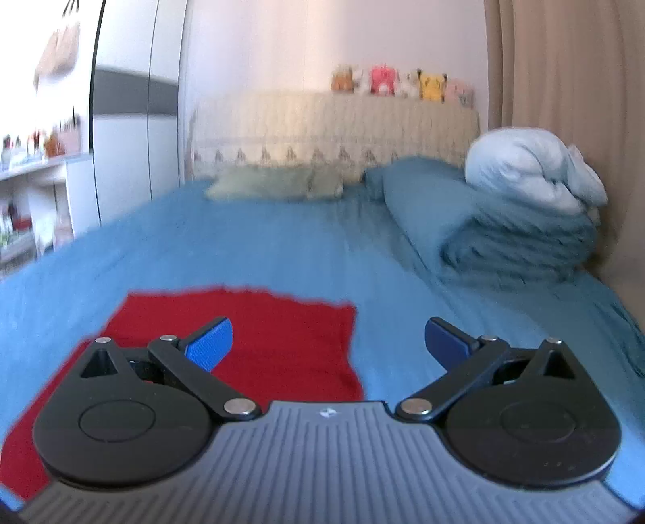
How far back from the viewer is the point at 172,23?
1.329 metres

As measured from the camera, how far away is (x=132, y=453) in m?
0.037

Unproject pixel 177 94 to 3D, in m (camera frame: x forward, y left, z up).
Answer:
(1.657, 1.024, 1.093)

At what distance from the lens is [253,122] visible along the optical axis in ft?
5.496

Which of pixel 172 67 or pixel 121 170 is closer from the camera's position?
pixel 121 170

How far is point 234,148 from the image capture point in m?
1.704

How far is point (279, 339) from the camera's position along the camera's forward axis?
477mm

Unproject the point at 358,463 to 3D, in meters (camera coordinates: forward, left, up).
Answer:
(0.042, -0.005, -0.036)

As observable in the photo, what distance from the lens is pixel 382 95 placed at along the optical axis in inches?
65.89

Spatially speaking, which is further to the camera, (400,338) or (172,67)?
(172,67)

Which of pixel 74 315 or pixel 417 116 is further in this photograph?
pixel 417 116

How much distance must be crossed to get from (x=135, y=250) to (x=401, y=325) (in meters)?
0.780

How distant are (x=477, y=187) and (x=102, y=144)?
1.516 meters

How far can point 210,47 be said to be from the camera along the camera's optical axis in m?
1.589

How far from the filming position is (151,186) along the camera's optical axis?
1.511 metres

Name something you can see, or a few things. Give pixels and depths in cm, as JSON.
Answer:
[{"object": "blue sheet", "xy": [262, 250], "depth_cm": 83.0}, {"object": "red cloth", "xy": [282, 343], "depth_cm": 46.9}]

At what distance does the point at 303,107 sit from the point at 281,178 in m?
0.591

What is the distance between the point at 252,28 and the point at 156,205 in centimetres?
138.8
